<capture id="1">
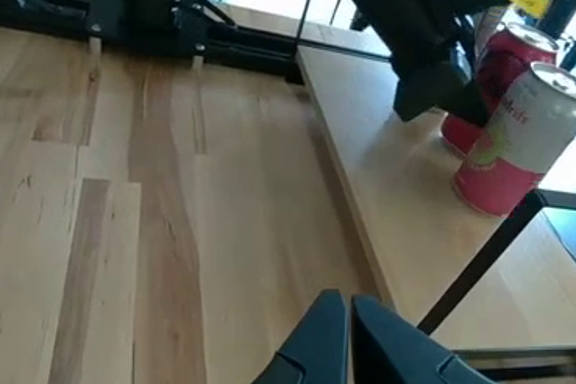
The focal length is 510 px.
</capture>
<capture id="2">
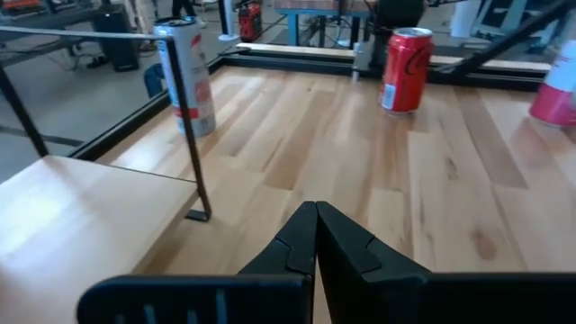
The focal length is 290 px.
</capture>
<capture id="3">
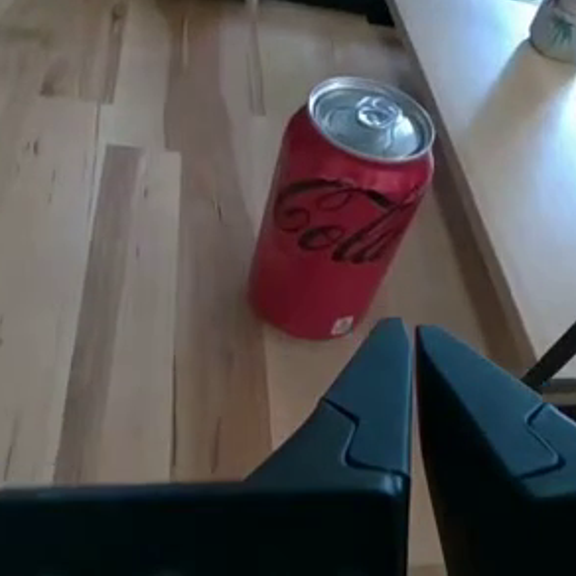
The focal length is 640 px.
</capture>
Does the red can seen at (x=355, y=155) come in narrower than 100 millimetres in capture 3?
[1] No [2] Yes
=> 2
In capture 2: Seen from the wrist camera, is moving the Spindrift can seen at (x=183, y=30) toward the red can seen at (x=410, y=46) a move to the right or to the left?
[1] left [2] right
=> 2
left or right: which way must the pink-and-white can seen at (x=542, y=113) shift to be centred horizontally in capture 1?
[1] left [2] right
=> 1
